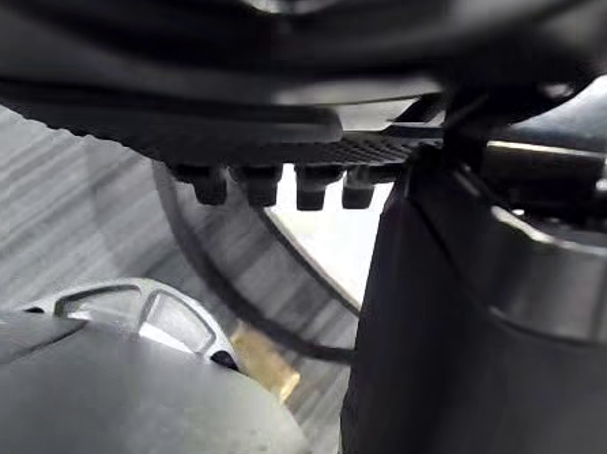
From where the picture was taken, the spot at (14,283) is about 52.3 cm away.
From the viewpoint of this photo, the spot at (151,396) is 8.7 cm away.
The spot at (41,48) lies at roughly 5.2 cm from the camera.
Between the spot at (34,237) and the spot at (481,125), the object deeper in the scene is the spot at (34,237).
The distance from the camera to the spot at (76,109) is 6.0 cm.
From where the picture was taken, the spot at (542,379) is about 4.4 cm away.
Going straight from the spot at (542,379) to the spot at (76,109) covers 7.0 cm.
